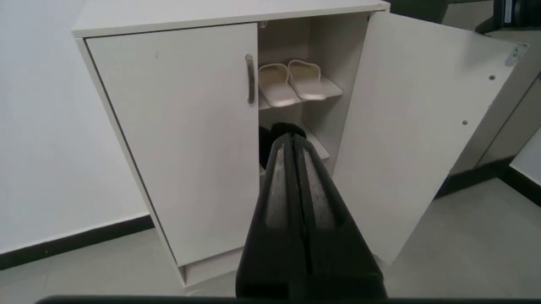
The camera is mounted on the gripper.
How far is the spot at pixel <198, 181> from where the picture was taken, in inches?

I'd say 21.1 inches.

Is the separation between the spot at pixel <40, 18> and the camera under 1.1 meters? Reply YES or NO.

YES.

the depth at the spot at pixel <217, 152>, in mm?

The camera is 512 millimeters from the spot at pixel <217, 152>.

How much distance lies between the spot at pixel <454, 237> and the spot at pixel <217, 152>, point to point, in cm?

Just about 91.3 centimeters.

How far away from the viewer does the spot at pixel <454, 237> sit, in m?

About 0.957 meters from the camera.

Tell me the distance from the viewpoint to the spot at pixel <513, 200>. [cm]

Somewhere near 103.7 centimeters.

